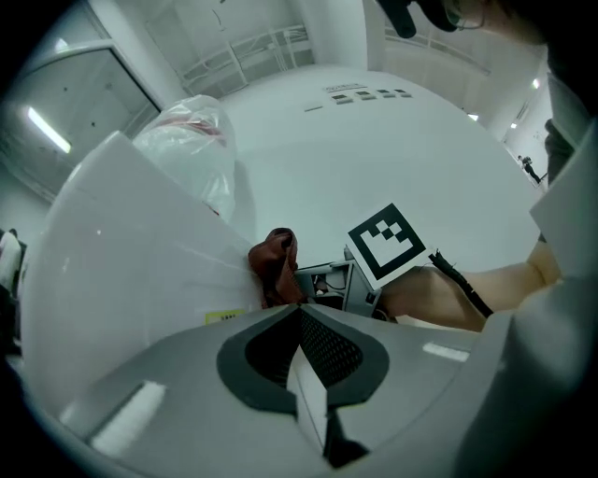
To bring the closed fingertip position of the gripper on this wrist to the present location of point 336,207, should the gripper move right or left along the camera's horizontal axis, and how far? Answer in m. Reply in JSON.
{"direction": "right", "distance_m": 0.070}

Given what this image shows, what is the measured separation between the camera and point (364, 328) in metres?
0.067

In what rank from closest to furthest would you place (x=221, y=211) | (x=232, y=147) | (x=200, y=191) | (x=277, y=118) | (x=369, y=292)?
(x=369, y=292)
(x=200, y=191)
(x=221, y=211)
(x=232, y=147)
(x=277, y=118)

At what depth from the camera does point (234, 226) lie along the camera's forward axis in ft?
1.042

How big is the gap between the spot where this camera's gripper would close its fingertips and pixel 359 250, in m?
0.062

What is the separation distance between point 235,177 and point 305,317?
43.0 centimetres

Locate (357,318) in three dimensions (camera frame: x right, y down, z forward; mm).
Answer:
(37, 52, 79)

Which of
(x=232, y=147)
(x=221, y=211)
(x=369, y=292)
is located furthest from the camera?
(x=232, y=147)

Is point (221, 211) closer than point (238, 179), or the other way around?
point (221, 211)

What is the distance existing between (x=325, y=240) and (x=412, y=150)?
0.390 metres

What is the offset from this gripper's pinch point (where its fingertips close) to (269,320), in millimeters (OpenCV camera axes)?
(-27, -2, -31)

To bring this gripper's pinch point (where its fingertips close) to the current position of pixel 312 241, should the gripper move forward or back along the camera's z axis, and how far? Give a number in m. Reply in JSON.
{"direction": "forward", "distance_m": 0.159}

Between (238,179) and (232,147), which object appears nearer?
(232,147)

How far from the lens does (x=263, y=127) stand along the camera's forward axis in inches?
19.47

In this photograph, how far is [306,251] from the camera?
26.3 cm

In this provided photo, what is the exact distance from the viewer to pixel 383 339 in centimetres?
5.5

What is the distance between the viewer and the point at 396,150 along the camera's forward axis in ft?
1.047

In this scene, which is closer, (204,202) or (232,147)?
(204,202)

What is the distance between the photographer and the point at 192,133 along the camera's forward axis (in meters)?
0.169

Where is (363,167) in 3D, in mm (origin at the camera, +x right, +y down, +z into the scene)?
(159, -175, 314)

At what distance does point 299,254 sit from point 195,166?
22.6 centimetres

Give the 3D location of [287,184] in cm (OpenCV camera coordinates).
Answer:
(-3.0, -13.2, 33.7)

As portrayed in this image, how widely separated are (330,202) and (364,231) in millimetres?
186

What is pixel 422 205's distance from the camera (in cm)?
24.8

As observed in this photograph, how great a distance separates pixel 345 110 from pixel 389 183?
1.393 ft

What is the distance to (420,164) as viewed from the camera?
0.289m

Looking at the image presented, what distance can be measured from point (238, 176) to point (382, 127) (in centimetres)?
50.9
